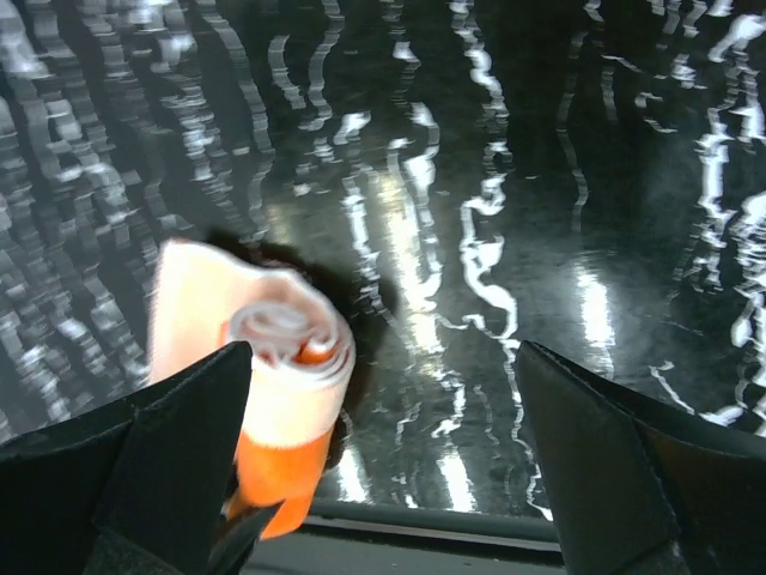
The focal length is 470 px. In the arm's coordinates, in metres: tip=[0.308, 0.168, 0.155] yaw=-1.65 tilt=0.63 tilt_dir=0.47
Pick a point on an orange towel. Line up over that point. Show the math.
Orange towel: pixel (213, 300)
Where the gripper would land: (472, 247)
Offset right in the picture ≈ -0.181 m
Offset up in the picture ≈ -0.049 m
Picture right, in the arm's axes = (cos(yaw), sin(yaw)) = (cos(-1.65), sin(-1.65)) = (-0.079, -0.997)
Picture up, in the arm's axes = (-sin(yaw), cos(yaw)) = (0.997, -0.079)
Move = offset right × picture right + offset up × picture up = -0.181 × (-0.079, -0.997) + (-0.049) × (0.997, -0.079) = (-0.035, 0.184) m
New position = tip + move = (0.308, 0.168) + (-0.035, 0.184) = (0.273, 0.352) m
Length of the move = √((-0.035)² + 0.184²) = 0.187 m
Already lined up (within 0.02 m)? 0.187 ≥ 0.02, so no
